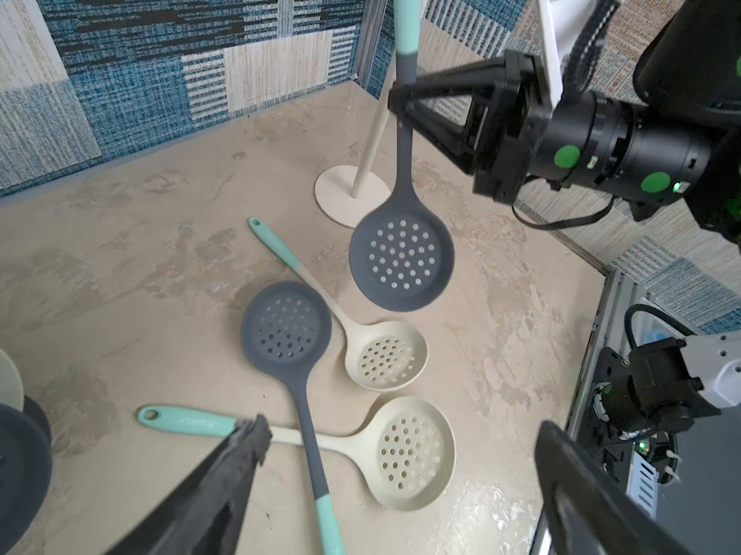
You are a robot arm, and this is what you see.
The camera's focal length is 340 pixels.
The grey skimmer at x=402, y=258 lies ahead of the gripper tips, along the gripper axis, by 237 mm.
Measured left/right from the fingertips, the grey skimmer at x=402, y=258 sits 3 mm to the right.
